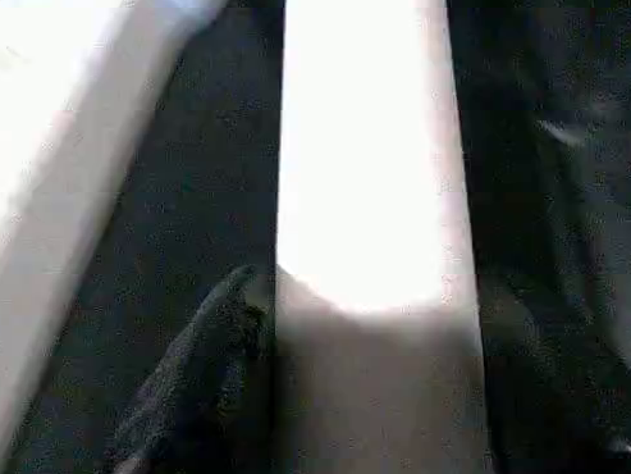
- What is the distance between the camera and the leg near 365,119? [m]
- It's roughly 0.103m from the lens.
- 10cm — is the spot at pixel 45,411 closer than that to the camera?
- no
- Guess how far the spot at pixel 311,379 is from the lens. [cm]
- About 9.2cm from the camera.
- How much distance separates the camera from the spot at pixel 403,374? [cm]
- I'd say 8.7cm.
